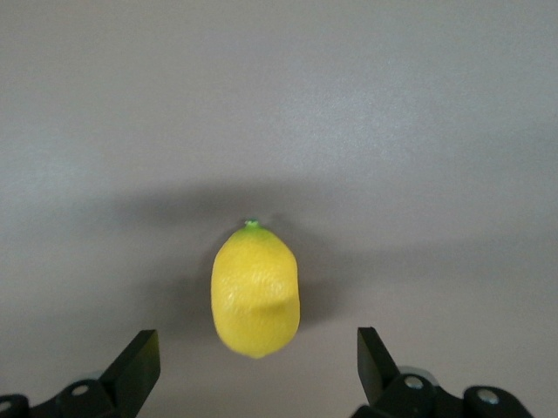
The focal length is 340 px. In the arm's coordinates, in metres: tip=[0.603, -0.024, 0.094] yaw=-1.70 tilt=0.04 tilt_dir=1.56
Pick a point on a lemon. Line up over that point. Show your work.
Lemon: pixel (255, 276)
Spot straight below the gripper: (265, 301)
Offset right in the picture ≈ -0.006 m
Offset up in the picture ≈ 0.014 m
Picture right, in the arm's axes = (cos(yaw), sin(yaw)) = (cos(-1.70), sin(-1.70)) = (-0.129, -0.992)
Picture up, in the arm's axes = (-sin(yaw), cos(yaw)) = (0.992, -0.129)
Move = offset right × picture right + offset up × picture up = -0.006 × (-0.129, -0.992) + 0.014 × (0.992, -0.129) = (0.015, 0.004) m
Goal = tip + move = (0.603, -0.024) + (0.015, 0.004) = (0.618, -0.020) m
Length of the move = √(0.015² + 0.004²) = 0.016 m
Lined up already (within 0.02 m)? 0.016 < 0.02, so yes
